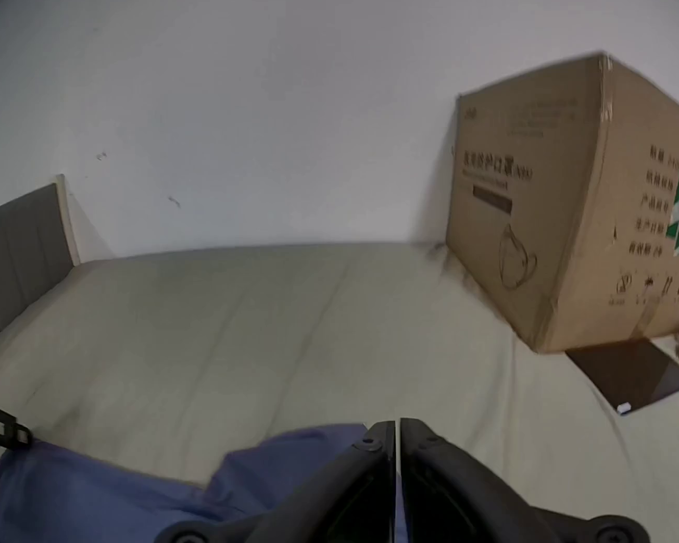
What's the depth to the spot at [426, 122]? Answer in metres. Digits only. 0.813
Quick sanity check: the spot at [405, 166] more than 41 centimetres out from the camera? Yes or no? yes
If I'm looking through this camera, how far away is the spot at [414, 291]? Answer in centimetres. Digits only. 62.2
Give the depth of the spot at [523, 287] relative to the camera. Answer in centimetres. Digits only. 46.1
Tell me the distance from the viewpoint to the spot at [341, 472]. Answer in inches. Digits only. 2.6
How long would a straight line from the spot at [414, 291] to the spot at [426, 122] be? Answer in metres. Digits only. 0.550
